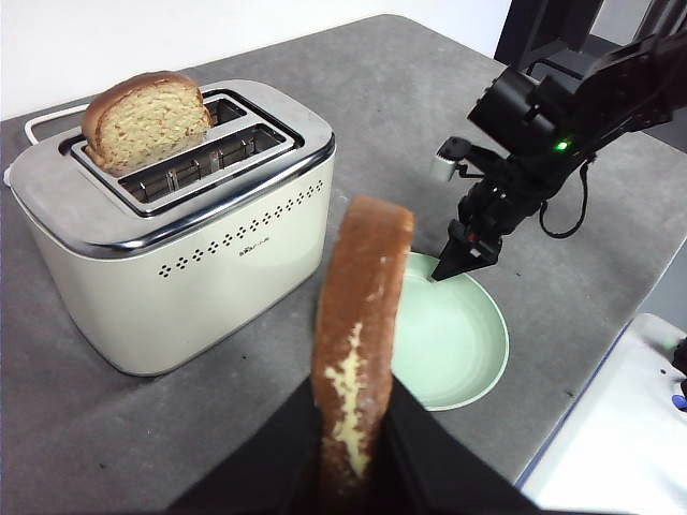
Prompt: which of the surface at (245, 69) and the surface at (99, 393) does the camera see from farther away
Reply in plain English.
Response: The surface at (245, 69).

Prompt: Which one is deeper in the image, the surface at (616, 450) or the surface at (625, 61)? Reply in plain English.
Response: The more distant is the surface at (616, 450).

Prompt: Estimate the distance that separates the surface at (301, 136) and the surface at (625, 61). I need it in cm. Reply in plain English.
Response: Estimated: 26.5 cm.

